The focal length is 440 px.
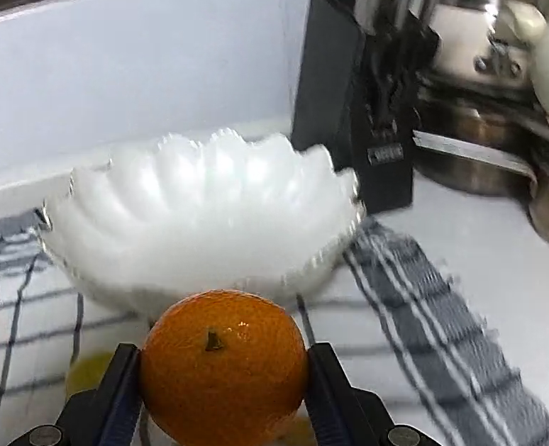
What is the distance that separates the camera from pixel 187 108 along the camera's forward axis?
0.530m

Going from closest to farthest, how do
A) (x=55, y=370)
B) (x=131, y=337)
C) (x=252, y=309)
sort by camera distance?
(x=252, y=309) → (x=55, y=370) → (x=131, y=337)

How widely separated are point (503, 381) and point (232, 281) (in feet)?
0.766

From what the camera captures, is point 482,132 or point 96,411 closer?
point 96,411

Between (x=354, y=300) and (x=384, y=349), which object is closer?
(x=384, y=349)

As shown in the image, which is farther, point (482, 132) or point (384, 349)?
point (482, 132)

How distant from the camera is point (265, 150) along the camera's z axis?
0.483 meters

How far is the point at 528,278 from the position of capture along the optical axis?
37.2 centimetres

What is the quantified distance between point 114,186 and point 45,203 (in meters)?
0.098

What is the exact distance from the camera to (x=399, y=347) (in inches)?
12.13

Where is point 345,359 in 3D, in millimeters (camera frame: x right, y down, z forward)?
(52, 97, 301)

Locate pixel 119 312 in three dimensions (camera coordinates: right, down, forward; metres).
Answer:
(-0.128, 0.075, 0.343)

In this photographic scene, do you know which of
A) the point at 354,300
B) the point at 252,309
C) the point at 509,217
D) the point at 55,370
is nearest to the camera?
the point at 252,309

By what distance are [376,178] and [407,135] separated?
2.28 inches

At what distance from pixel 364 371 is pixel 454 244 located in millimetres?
195

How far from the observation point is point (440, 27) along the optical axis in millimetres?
460

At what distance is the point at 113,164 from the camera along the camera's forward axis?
450 millimetres

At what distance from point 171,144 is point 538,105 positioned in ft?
1.371

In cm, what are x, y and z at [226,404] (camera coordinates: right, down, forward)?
(-1.1, 4.3, 9.6)

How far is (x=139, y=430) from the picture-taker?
0.246 metres

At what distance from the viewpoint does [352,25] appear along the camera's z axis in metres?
0.353

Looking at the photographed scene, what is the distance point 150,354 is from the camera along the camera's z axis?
0.347 feet

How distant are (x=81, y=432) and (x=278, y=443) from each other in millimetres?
194
